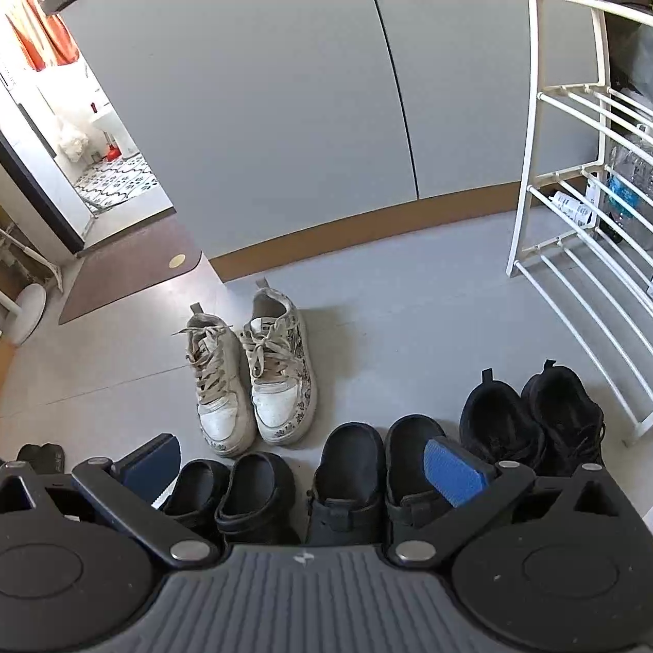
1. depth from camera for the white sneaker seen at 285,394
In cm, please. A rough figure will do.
about 63cm
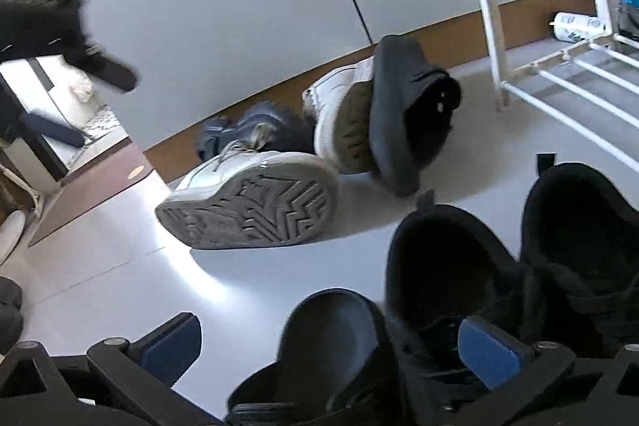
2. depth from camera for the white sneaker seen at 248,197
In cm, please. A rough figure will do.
about 45cm
